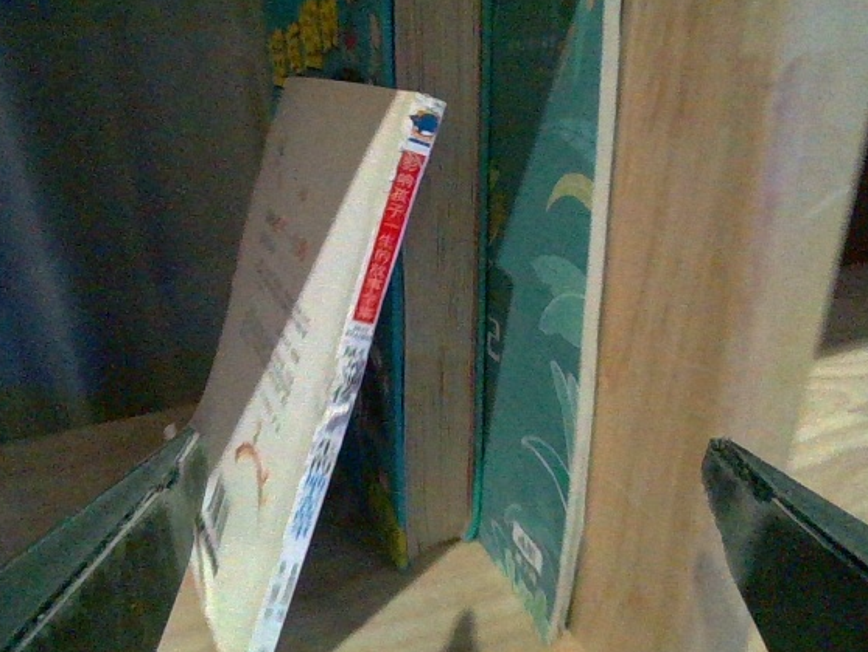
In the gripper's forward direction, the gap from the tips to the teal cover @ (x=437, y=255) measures 12.5 centimetres.
